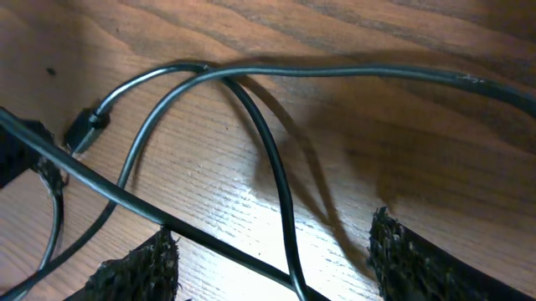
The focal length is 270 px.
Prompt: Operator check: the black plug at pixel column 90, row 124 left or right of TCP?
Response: Left

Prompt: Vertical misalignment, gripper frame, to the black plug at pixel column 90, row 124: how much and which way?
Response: 2.0 centimeters up

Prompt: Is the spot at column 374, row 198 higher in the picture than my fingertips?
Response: Yes

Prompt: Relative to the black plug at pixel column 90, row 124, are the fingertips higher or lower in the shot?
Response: Lower

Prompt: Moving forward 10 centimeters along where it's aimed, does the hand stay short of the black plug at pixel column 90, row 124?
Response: No

